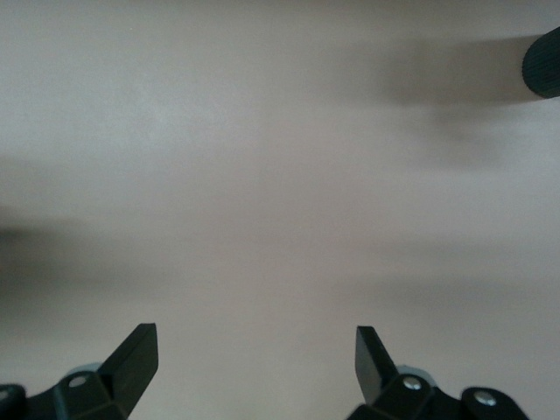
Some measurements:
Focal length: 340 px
point 131,118 distance to camera	22.0 in.
point 201,176 z-depth	22.4 in.
point 458,393 → point 52,328 length	29.8 in.
